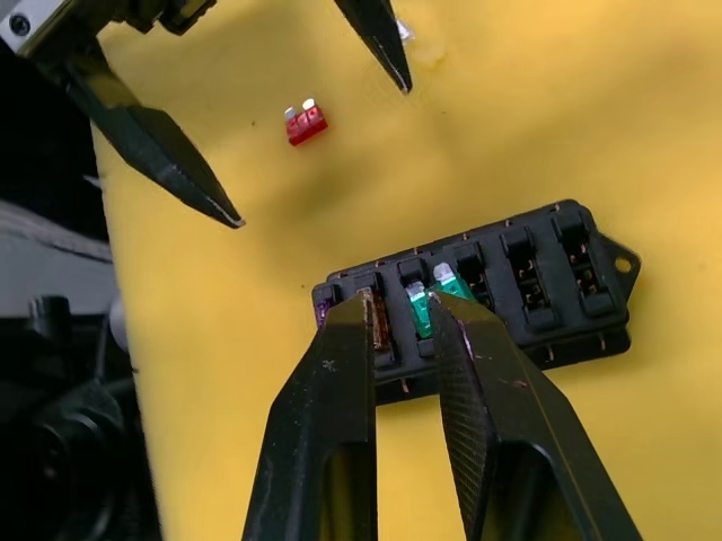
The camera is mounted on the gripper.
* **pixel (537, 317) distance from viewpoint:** 0.12 m
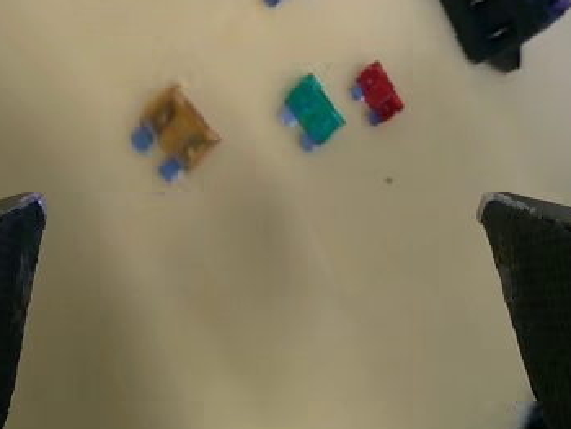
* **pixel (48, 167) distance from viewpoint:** 0.13 m
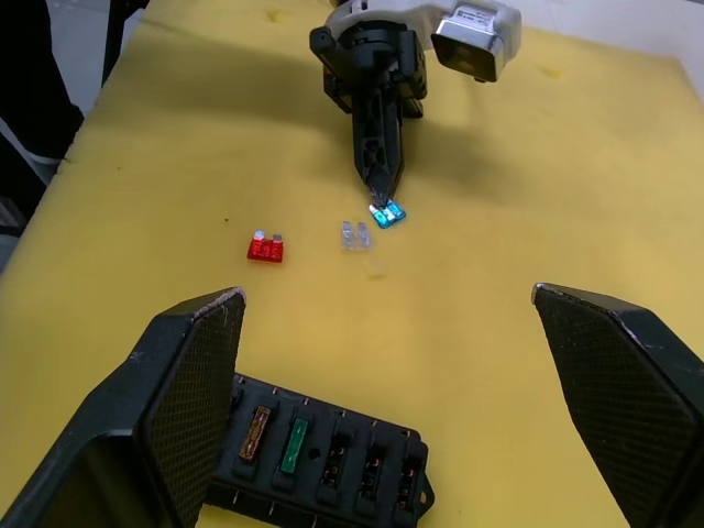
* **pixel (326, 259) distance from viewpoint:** 0.23 m
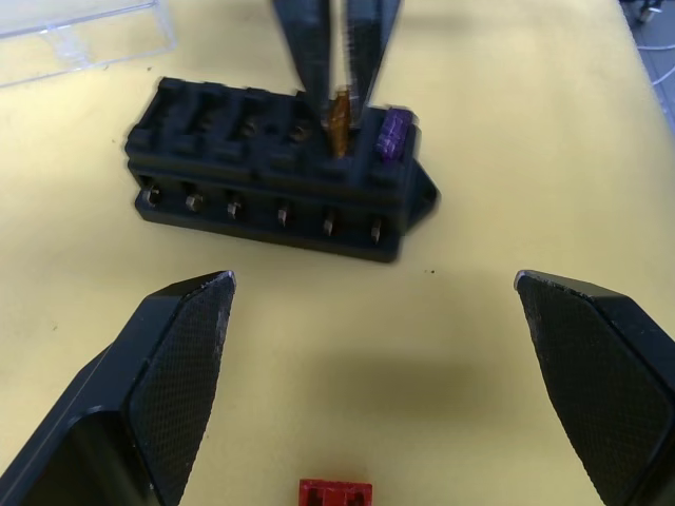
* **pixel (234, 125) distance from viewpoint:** 0.13 m
